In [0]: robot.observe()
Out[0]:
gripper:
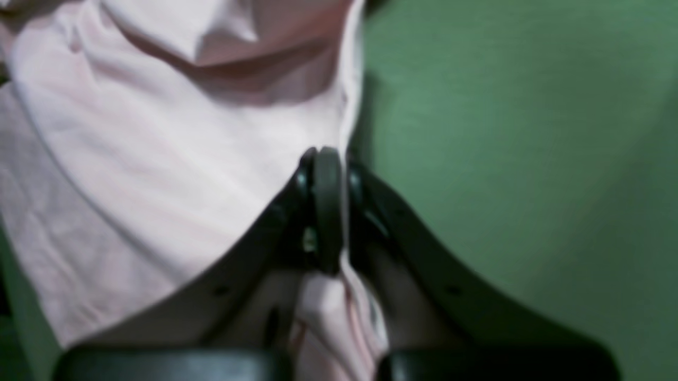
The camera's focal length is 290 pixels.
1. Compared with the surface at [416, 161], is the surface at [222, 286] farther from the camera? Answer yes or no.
no
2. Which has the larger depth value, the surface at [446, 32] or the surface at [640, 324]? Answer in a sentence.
Of the two, the surface at [446, 32] and the surface at [640, 324], the farther is the surface at [446, 32].
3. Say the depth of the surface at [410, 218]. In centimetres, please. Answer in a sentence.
Along the camera's viewing axis, the surface at [410, 218] is 8.0 cm out.
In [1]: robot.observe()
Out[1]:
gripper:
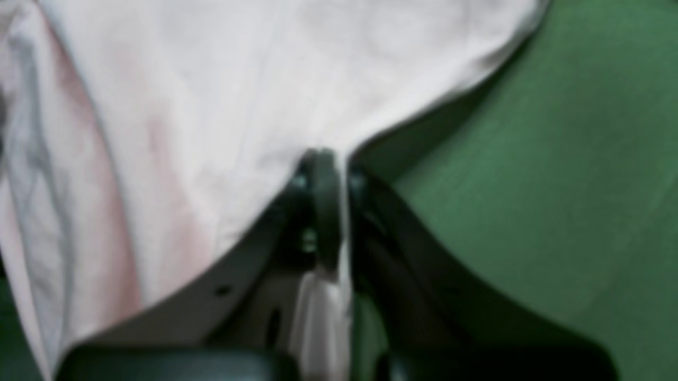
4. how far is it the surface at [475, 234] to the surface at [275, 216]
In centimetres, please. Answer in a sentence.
The actual distance between the surface at [475, 234] and the surface at [275, 216] is close to 7.0 cm.
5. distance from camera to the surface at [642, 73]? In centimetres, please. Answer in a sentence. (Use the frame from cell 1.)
In camera coordinates, the surface at [642, 73] has a depth of 9.2 cm.
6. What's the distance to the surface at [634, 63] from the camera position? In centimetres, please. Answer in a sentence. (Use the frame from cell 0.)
The surface at [634, 63] lies at roughly 8.9 cm from the camera.
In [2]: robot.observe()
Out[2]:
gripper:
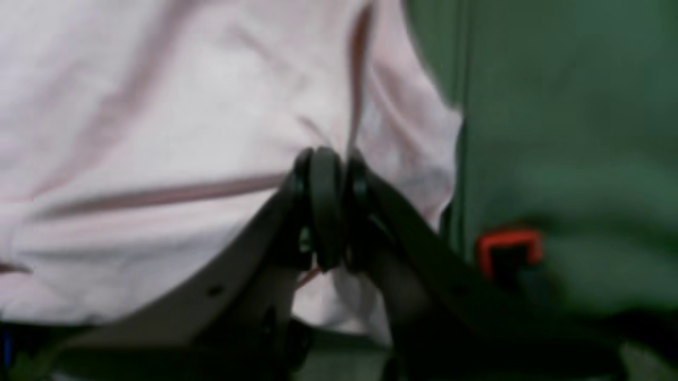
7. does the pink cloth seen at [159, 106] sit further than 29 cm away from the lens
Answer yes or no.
no
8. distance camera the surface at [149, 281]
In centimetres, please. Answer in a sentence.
The camera is separated from the surface at [149, 281] by 15.9 cm.
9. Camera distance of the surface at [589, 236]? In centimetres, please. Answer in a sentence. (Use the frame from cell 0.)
The surface at [589, 236] has a depth from the camera of 8.4 cm.
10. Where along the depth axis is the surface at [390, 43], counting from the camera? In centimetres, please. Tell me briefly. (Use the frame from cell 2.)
The scene depth at the surface at [390, 43] is 14.5 cm.
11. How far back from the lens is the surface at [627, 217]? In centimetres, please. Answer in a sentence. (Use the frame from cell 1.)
Measured from the camera, the surface at [627, 217] is 8.9 cm away.
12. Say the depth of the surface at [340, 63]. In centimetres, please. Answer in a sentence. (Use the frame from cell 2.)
By my estimate, the surface at [340, 63] is 15.0 cm from the camera.
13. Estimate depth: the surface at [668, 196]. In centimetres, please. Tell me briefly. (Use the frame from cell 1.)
The scene depth at the surface at [668, 196] is 8.6 cm.
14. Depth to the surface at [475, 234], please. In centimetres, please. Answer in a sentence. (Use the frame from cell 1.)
The distance from the camera to the surface at [475, 234] is 10.3 cm.
